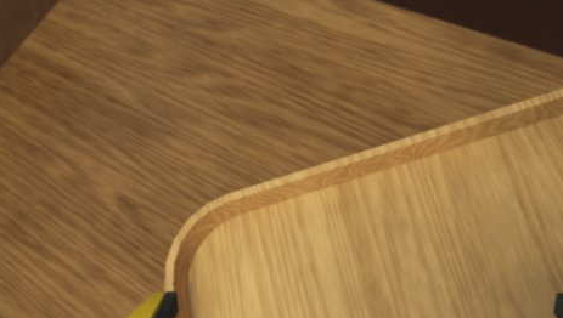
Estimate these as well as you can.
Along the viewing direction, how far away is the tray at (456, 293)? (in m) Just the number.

0.248

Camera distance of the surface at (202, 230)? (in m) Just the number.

0.290

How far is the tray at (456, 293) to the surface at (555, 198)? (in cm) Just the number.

6.1

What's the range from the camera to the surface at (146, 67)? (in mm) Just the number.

367

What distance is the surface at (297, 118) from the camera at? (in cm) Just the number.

31.8

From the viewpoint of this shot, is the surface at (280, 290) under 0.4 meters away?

Yes

